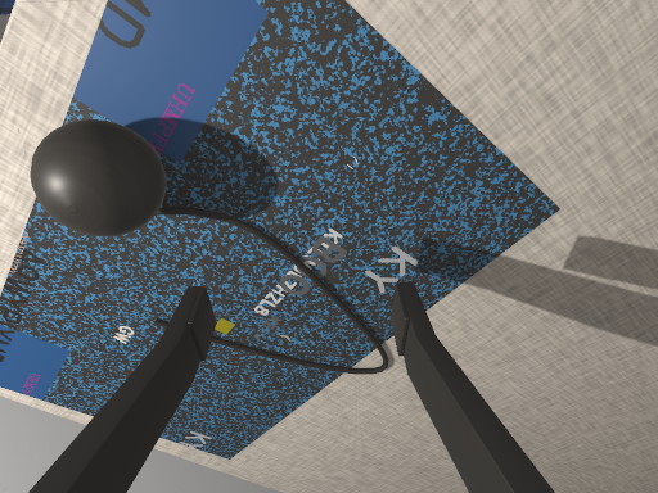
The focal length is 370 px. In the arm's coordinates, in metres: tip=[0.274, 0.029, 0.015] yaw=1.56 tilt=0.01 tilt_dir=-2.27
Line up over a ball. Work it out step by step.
Ball: pixel (98, 177)
Going straight down, the gripper lands at: (308, 209)
Error right in the picture ≈ -0.087 m
Error up in the picture ≈ 0.046 m
Picture right, in the arm's axes = (cos(yaw), sin(yaw)) = (cos(1.56), sin(1.56)) = (0.011, 1.000)
Picture up, in the arm's axes = (-sin(yaw), cos(yaw)) = (-1.000, 0.011)
Move = error right · picture right + error up · picture up = -0.087 · (0.011, 1.000) + 0.046 · (-1.000, 0.011) = (-0.047, -0.086) m
Goal = tip + move = (0.274, 0.029) + (-0.047, -0.086) = (0.227, -0.057) m
Distance to move = √((-0.047)² + (-0.086)²) = 0.098 m
Already lined up (within 0.02 m)? 0.098 ≥ 0.02, so no
